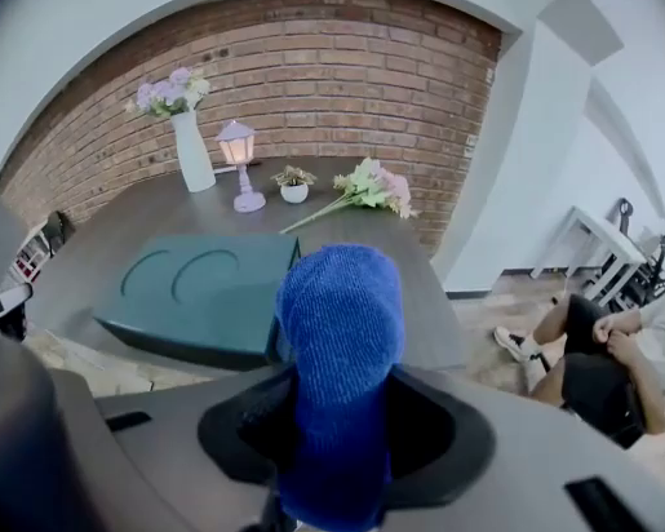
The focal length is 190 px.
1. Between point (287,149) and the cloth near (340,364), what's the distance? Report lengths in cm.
84.8 cm
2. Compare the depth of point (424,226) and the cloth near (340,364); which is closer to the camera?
The cloth near (340,364)
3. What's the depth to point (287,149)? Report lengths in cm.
72.4 cm
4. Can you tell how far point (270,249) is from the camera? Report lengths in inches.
8.6 in
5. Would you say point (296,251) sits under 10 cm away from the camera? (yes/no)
No
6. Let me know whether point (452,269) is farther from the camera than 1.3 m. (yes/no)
No
